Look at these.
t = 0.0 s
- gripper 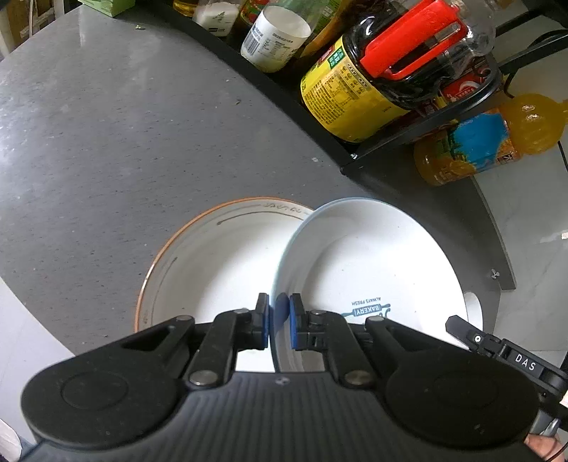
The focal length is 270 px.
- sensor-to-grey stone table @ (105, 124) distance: 17.1 centimeters
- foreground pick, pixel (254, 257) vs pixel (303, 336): pixel (303, 336)
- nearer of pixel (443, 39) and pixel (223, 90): pixel (443, 39)
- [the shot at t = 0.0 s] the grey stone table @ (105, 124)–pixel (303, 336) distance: 21.5 centimeters
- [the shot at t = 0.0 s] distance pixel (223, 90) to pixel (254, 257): 16.3 centimeters
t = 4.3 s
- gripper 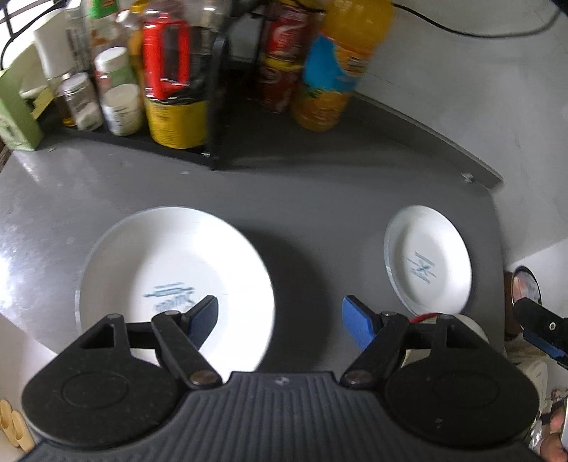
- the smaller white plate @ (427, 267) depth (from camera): 34.7 centimeters
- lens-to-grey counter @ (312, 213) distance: 34.2 centimeters
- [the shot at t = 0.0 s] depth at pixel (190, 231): 16.8 centimeters
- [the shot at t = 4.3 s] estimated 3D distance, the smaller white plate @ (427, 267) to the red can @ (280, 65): 35.4 centimeters
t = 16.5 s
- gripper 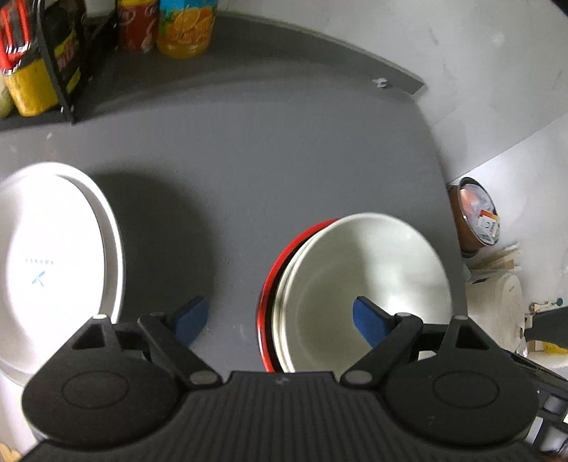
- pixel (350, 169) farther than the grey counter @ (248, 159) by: 4.8 centimeters
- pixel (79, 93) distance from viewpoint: 22.4 centimeters
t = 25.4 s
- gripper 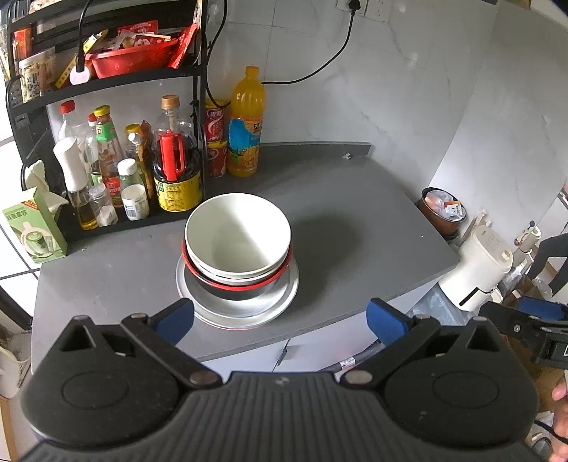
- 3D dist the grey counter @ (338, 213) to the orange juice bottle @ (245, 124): 29.9 centimeters
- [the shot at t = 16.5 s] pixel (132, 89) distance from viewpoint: 25.8 centimeters
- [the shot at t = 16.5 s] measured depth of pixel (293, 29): 32.6 centimeters
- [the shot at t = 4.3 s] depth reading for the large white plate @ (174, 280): 26.6 centimeters
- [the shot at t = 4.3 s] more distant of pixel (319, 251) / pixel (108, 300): pixel (319, 251)
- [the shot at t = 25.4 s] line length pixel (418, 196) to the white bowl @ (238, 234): 112.8 centimeters
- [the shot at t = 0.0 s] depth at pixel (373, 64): 16.6 centimeters
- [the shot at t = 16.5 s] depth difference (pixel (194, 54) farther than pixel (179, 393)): 24.3 centimeters
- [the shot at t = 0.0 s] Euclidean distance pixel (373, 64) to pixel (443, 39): 6.5 centimeters
